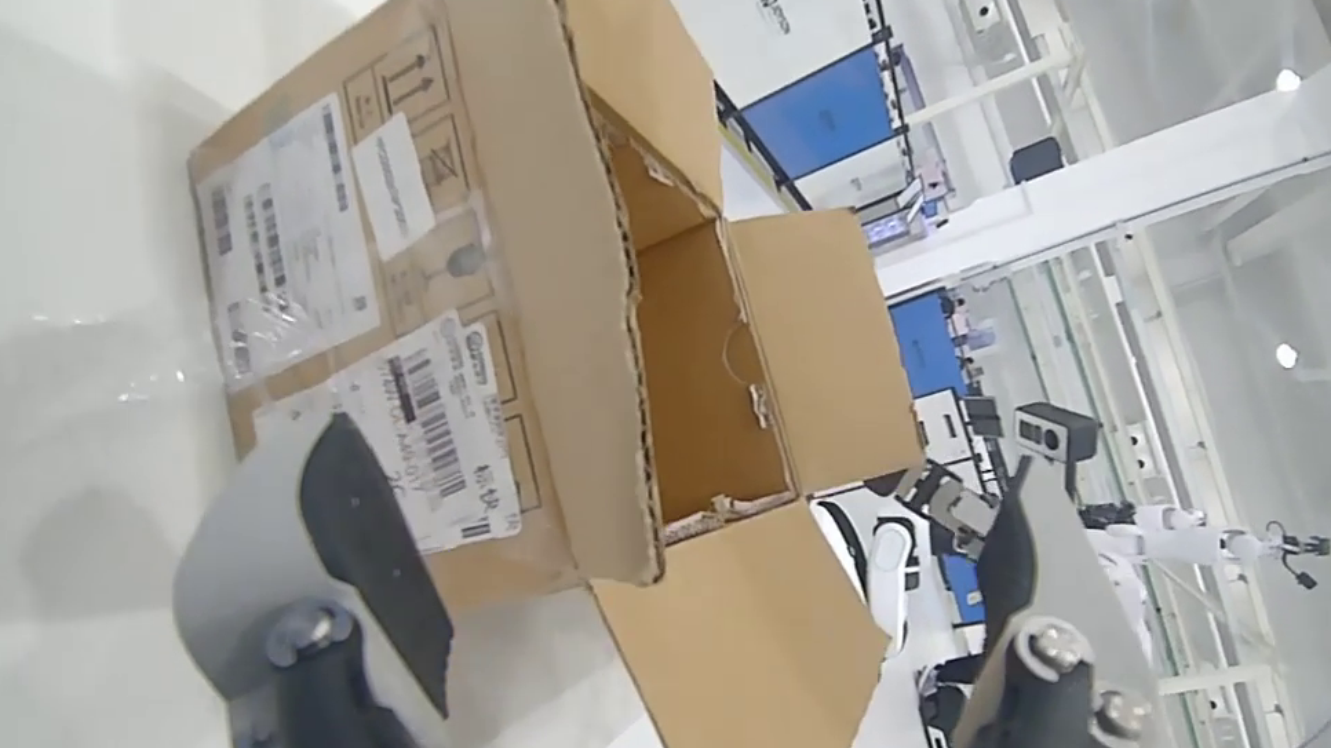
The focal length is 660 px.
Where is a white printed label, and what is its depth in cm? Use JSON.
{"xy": [290, 272], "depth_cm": 27.2}
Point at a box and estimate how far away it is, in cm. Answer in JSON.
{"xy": [467, 232], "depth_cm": 23.4}
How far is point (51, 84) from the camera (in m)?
0.25
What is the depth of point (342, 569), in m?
0.09
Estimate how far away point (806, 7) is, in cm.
329.2
